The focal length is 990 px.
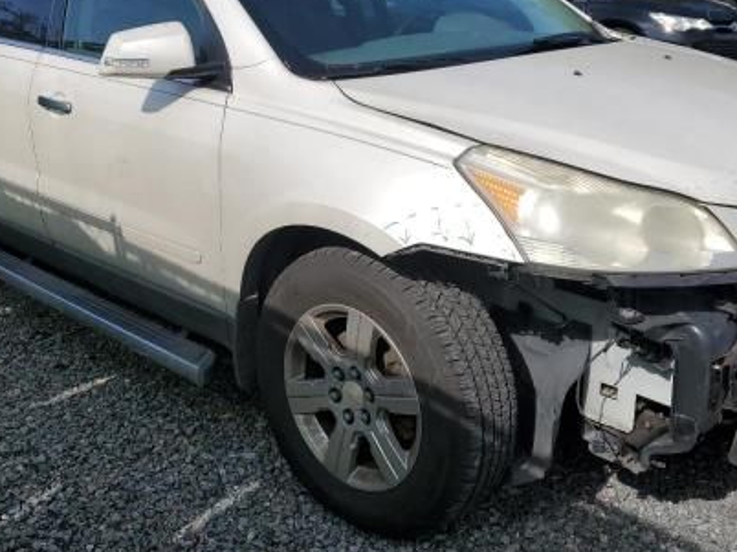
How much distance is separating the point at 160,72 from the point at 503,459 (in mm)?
1526

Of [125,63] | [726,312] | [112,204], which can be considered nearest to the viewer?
[726,312]

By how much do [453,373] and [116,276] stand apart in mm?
1624

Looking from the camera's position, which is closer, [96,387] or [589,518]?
[589,518]

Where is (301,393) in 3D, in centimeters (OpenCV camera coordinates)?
(-20, 36, 299)

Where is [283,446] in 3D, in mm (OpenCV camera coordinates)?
(-270, 540, 3135)

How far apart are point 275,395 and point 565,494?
973 millimetres

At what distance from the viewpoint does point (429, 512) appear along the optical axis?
2.76 metres

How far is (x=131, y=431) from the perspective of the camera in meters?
3.62

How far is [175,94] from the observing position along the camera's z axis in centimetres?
322

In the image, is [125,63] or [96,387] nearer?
[125,63]

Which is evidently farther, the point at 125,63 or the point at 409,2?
the point at 409,2

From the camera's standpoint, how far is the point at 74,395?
3.91 m

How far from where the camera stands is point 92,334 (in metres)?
4.49

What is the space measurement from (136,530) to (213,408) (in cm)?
80

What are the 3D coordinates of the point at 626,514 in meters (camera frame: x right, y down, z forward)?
(0.79, 0.73, 3.05)

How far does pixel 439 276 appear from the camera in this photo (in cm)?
268

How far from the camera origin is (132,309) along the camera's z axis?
3895 millimetres

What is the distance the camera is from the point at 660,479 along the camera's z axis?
3.23m

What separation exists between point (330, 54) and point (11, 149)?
1.63 m

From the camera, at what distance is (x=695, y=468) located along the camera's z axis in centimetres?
329

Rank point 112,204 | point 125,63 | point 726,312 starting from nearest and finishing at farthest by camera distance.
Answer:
1. point 726,312
2. point 125,63
3. point 112,204

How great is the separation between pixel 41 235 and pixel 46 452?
3.23 ft
